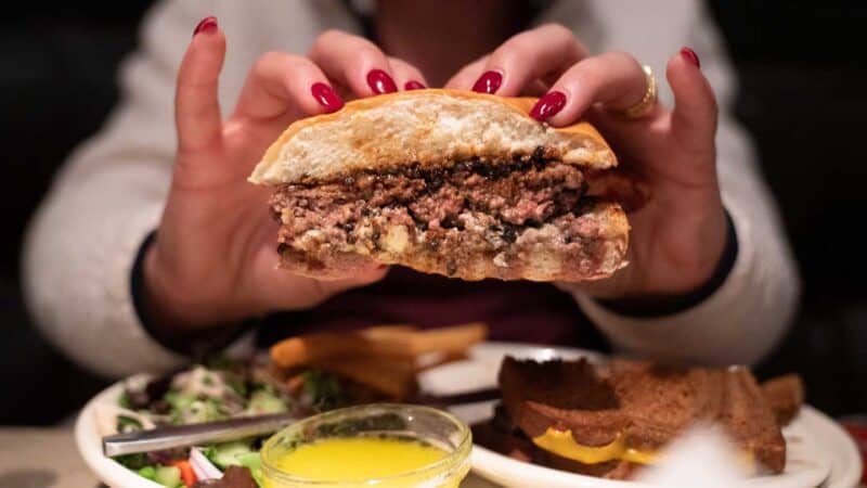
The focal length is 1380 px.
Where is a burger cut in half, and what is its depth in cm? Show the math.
Location: (444, 191)
Edge pixels: (249, 178), (620, 207)
Apparent size = sqrt((620 - 249)^2 + (207 - 178)^2) = 372 px
True size: about 11.3 cm
Depth = focal length * true size / apparent size = 1380 * 11.3 / 372 = 41.9 cm
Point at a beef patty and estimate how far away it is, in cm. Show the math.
Location: (443, 214)
Edge pixels: (277, 217), (593, 204)
Apparent size = sqrt((593 - 277)^2 + (217 - 204)^2) = 316 px
True size: about 9.6 cm
Depth = focal length * true size / apparent size = 1380 * 9.6 / 316 = 41.9 cm
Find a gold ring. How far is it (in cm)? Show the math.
Location: (645, 99)
Edge pixels: (635, 117), (652, 72)
Apparent size = sqrt((652 - 635)^2 + (117 - 72)^2) = 48 px
True size: about 1.7 cm
Depth = focal length * true size / apparent size = 1380 * 1.7 / 48 = 48.9 cm
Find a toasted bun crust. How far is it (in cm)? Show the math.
Location: (422, 135)
Edge pixels: (269, 148), (594, 128)
Apparent size = sqrt((594 - 269)^2 + (148 - 128)^2) = 326 px
True size: about 9.8 cm
Depth = focal length * true size / apparent size = 1380 * 9.8 / 326 = 41.5 cm
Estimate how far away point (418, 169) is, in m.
0.418
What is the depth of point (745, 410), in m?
0.460
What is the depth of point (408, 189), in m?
0.418
